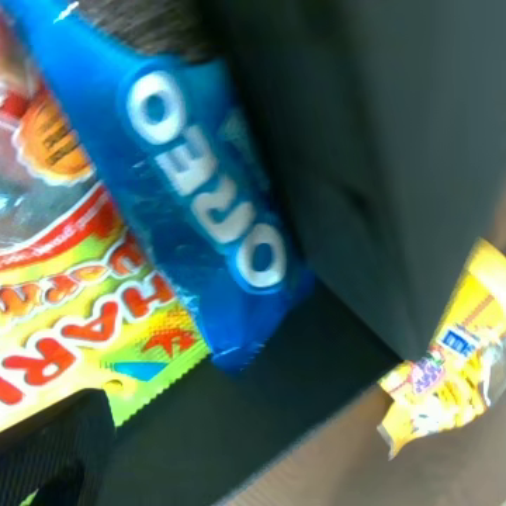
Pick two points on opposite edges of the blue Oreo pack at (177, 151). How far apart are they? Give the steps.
Physical size ≈ 4.1 cm
Edges: (110, 190), (240, 115)
Size in the image = sqrt((240 - 110)^2 + (190 - 115)^2) = 150 px
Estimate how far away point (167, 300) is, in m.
0.168
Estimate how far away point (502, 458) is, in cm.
60.1
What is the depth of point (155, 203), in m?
0.126
